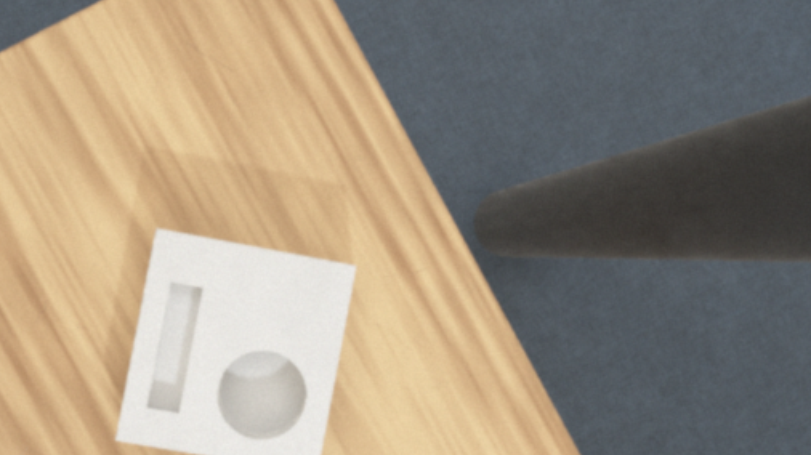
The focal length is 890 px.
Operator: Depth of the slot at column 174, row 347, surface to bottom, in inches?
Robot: 0.3 in.
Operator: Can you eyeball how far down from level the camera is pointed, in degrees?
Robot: 83 degrees.
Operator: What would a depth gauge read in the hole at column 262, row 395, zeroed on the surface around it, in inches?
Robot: 0.6 in.
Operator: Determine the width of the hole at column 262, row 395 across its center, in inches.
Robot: 1.4 in.
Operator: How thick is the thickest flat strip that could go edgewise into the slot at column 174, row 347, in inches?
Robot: 0.5 in.
